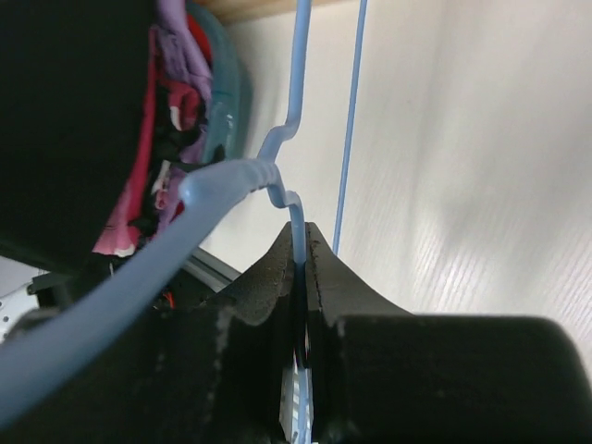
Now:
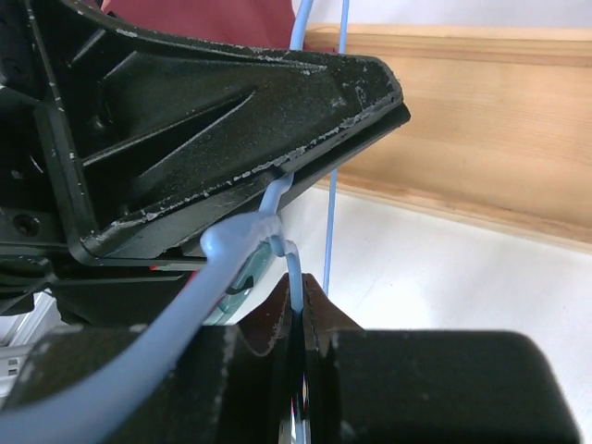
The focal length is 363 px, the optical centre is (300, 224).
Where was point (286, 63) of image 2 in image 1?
out of view
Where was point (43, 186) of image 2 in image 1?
out of view
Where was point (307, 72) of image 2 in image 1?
out of view
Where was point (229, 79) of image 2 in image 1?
out of view
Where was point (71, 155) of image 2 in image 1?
out of view
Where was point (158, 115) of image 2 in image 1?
out of view
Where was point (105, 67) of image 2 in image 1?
out of view
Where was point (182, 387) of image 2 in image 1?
on the gripper
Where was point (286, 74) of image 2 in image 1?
out of view
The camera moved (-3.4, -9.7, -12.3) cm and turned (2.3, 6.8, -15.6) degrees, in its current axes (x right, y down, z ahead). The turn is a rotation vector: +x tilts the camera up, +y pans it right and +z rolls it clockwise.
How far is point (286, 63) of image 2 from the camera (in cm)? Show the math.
Match in image 1: out of view, so can't triangulate
Depth by eye ~ 8.6 cm
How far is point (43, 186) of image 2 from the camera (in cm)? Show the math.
Match in image 1: out of view, so can't triangulate
Depth by eye ~ 10.2 cm
